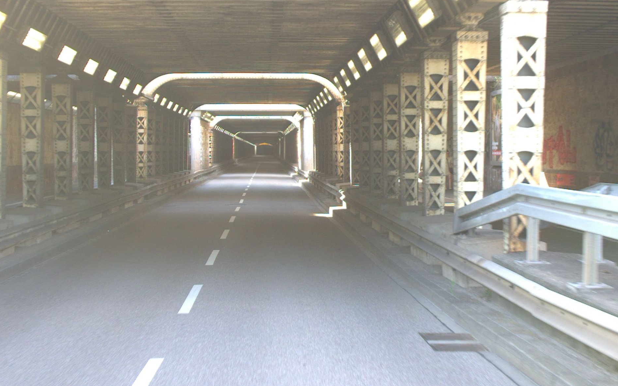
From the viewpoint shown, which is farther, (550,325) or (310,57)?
(310,57)

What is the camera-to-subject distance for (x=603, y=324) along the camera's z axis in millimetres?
8156

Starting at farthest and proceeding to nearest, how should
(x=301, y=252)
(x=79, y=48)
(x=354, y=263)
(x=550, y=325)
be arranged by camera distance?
(x=79, y=48) > (x=301, y=252) > (x=354, y=263) > (x=550, y=325)

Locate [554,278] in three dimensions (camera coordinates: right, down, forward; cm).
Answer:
(226, 78, 1039)

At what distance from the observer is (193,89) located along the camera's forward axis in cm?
5222

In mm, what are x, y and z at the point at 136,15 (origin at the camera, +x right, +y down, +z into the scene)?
(-3535, -3618, 23076)

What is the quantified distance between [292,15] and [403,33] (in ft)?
7.84

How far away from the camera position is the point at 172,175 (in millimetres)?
48570

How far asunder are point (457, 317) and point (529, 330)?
83.8 inches

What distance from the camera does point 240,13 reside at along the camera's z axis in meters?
22.9

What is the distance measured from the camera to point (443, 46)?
19875 mm

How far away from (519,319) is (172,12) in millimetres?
13091

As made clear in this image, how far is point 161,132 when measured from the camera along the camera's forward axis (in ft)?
153

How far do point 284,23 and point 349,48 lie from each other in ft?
19.4

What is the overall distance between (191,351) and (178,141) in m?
44.0

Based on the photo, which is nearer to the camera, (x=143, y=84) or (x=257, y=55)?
(x=257, y=55)

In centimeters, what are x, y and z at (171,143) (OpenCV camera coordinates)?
(-610, -219, 5013)

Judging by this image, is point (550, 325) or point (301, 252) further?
point (301, 252)

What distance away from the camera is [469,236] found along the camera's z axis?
15.2 m

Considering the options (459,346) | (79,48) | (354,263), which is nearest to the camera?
(459,346)

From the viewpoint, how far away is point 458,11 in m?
17.0

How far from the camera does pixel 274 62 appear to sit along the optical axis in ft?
117

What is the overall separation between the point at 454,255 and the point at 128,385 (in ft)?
25.5
